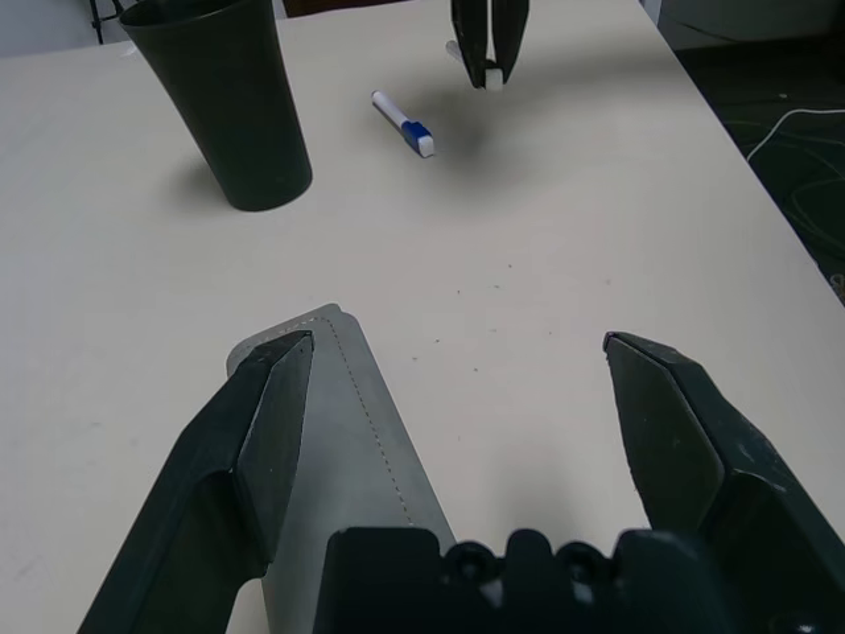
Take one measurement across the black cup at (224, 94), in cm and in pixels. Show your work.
True span ≈ 6.6 cm
Endpoints: (183, 120), (281, 60)
Span in pixels = √((281 - 183)² + (120 - 60)²) = 115 px
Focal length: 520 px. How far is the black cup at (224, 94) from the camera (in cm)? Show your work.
Depth = focal length × true span / span in pixels = 520 × 6.6 / 115 = 29.8 cm
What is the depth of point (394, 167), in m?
0.35
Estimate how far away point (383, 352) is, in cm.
23.9
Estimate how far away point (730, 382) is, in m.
0.20
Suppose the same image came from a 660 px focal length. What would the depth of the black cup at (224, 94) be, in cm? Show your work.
Depth = focal length × true span / span in pixels = 660 × 6.6 / 115 = 37.9 cm
